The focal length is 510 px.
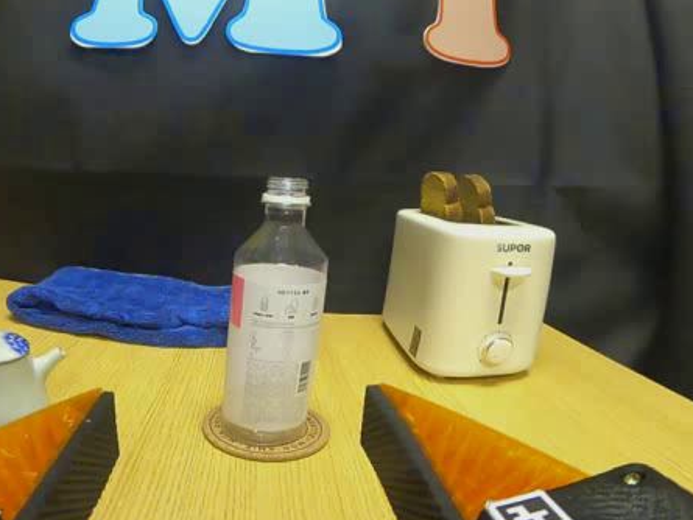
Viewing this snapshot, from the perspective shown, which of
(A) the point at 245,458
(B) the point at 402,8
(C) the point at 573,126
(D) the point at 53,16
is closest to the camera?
(A) the point at 245,458

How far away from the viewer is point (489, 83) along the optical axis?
651mm

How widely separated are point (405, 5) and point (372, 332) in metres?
0.49

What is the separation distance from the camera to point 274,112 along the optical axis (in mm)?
576

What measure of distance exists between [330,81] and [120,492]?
549mm

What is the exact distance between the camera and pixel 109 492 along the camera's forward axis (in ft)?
0.78

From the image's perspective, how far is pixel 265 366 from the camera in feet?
0.98

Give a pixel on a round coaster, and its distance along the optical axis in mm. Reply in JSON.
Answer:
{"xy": [290, 450], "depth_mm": 317}

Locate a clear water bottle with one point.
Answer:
(276, 323)

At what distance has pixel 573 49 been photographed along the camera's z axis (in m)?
0.67

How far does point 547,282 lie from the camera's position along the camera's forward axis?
0.44m

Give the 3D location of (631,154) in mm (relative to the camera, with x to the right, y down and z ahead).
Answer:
(477, -166, 702)

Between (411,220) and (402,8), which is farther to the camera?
(402,8)

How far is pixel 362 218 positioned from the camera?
2.090 feet

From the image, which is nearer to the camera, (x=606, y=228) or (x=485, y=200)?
(x=485, y=200)

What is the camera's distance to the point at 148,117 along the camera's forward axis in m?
0.54

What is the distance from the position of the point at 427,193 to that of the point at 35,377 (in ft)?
1.42

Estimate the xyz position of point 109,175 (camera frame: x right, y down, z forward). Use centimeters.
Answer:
(-28.5, -11.3, 54.3)

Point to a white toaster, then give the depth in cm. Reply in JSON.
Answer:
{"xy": [469, 291], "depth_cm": 42.9}

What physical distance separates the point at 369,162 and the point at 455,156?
0.12 metres
